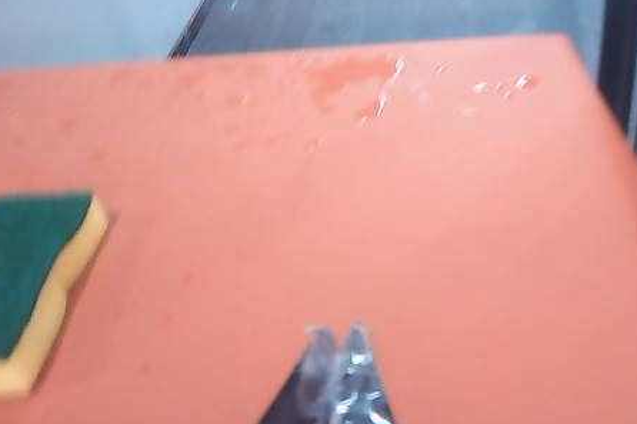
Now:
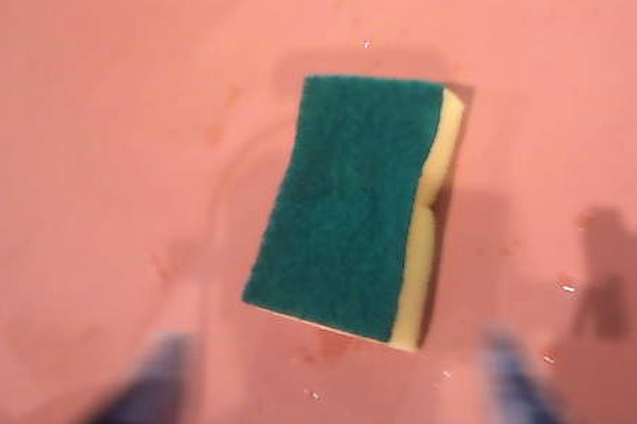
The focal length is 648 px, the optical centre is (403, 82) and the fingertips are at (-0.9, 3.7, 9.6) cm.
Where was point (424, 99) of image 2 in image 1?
[74, 203]
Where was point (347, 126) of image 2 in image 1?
[2, 228]
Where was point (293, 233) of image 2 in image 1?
out of view
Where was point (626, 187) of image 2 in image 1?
[225, 257]
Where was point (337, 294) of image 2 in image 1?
out of view
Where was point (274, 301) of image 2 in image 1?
out of view
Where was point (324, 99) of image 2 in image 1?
out of view
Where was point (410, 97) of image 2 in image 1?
[62, 203]
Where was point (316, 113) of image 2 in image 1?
out of view
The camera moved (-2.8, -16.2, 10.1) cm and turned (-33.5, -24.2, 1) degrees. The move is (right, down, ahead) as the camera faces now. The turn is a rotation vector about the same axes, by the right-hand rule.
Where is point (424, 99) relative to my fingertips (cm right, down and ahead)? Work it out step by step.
Same point in image 1: (74, 203)
Lens distortion: small
Without the rotation = (74, 203) rotated by (33.5, 24.2, -1) degrees = (368, -186)
Disparity in y = -186 - 99 = -285 px
Pixels from centre = -186 - 82 = -268 px
Depth = (focal length × move down - pixels from centre × move ahead) / disparity = (648 × (-16.2) - (-268) × 10.1) / (-285) = (-10497.6 - (-2706.8)) / (-285) = -7790.8 / (-285) = 27.3 cm
Right of the camera = (x - centre x) × depth / focal length = (424 - 403) × 27.3 / 648 = 0.9 cm
Down from the camera = (y - centre y) × depth / focal length = (99 - 82) × 27.3 / 648 = 0.7 cm
From the fingertips = (right, down, depth) - fingertips = (0.9, 0.7, 27.3) - (-0.9, 3.7, 9.6) = (1.8, -3.0, 17.7) cm
Between the fingers? no
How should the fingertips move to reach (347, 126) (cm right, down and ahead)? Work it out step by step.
Same point in image 1: (2, 228)
Lens distortion: small
Without the rotation = (2, 228) rotated by (33.5, 24.2, -1) degrees = (313, -159)
Disparity in y = -159 - 126 = -285 px
Pixels from centre = -159 - 82 = -241 px
Depth = (focal length × move down - pixels from centre × move ahead) / disparity = (648 × (-16.2) - (-241) × 10.1) / (-285) = (-10497.6 - (-2434.1)) / (-285) = -8063.5 / (-285) = 28.3 cm
Right of the camera = (x - centre x) × depth / focal length = (347 - 403) × 28.3 / 648 = -2.4 cm
Down from the camera = (y - centre y) × depth / focal length = (126 - 82) × 28.3 / 648 = 1.9 cm
From the fingertips = (right, down, depth) - fingertips = (-2.4, 1.9, 28.3) - (-0.9, 3.7, 9.6) = (-1.5, -1.8, 18.7) cm
Between the fingers? no
